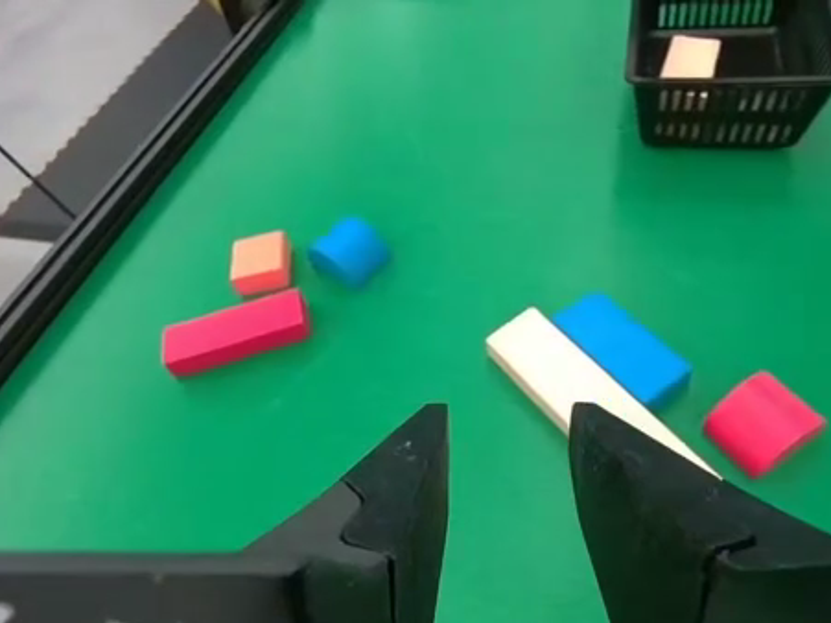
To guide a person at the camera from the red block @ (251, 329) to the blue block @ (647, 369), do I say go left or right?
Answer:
Right
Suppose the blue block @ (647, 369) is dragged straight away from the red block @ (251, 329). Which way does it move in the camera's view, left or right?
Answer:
Right
